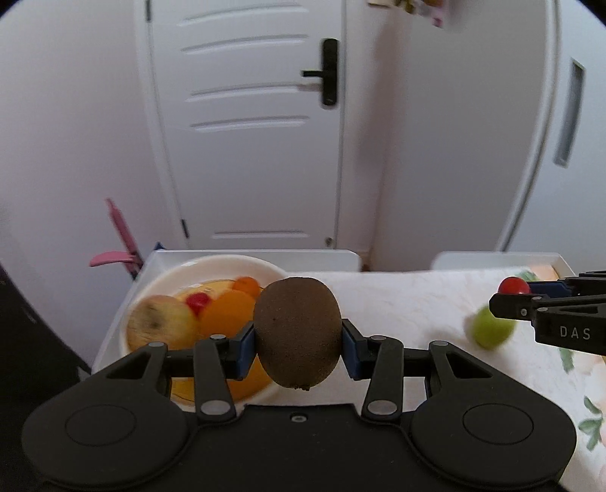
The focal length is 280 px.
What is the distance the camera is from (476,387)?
0.061 m

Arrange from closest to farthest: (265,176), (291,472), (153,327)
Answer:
(291,472)
(153,327)
(265,176)

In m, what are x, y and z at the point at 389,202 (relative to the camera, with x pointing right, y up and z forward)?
(0.367, 0.247, 1.112)

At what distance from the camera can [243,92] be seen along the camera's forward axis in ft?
3.095

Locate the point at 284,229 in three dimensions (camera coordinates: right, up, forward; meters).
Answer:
(-0.076, 0.159, 1.366)

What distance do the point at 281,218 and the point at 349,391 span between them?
113.8cm

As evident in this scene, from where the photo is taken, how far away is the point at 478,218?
489 mm

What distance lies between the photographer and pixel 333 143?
3.554ft

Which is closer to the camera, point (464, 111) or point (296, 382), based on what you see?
point (296, 382)

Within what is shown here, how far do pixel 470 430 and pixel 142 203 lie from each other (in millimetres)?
1244

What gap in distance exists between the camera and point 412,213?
86.4cm

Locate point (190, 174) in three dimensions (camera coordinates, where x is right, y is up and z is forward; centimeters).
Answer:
(-49.6, 39.6, 116.6)

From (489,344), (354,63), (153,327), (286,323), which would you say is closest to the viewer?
(286,323)

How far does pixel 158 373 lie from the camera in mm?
75

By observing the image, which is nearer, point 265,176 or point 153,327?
point 153,327

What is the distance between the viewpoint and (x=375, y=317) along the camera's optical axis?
0.310 m

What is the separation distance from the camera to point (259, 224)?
1349 mm

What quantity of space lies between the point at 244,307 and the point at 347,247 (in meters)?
1.229

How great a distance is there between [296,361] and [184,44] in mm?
1201

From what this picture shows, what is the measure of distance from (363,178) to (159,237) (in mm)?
966

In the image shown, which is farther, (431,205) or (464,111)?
(431,205)

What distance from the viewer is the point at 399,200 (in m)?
0.983

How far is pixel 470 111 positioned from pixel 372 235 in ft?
3.130
